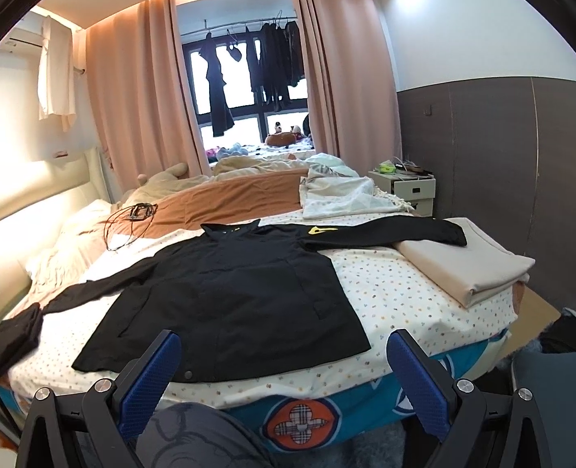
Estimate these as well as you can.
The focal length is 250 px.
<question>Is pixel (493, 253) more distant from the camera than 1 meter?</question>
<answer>No</answer>
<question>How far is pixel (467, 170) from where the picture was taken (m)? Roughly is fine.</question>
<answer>Estimated at 1.37 meters.</answer>
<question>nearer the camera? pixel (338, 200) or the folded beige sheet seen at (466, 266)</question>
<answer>The closer one is the folded beige sheet seen at (466, 266).</answer>
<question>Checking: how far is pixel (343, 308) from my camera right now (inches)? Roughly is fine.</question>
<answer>Close to 17 inches.</answer>
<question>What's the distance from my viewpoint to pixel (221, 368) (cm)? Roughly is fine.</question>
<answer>That's 34 centimeters.</answer>
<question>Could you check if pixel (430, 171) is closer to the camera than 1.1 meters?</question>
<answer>No</answer>
